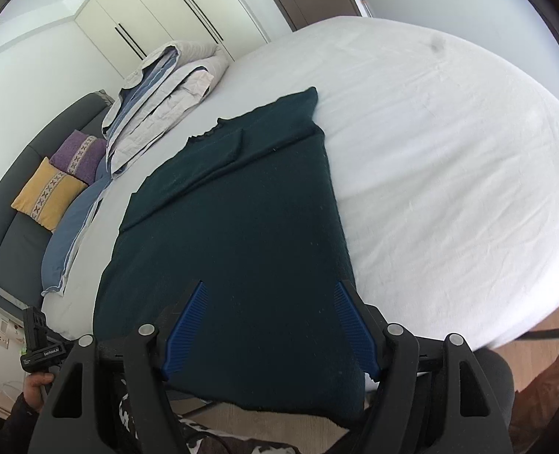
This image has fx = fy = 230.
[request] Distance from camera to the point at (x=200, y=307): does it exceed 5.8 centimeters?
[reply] Yes.
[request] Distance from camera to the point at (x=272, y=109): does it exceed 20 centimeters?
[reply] Yes.
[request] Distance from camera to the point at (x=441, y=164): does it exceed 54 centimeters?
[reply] No.
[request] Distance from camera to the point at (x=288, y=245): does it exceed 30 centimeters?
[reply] No.
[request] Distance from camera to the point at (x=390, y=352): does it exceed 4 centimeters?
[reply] Yes.
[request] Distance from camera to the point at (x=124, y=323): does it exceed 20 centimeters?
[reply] Yes.
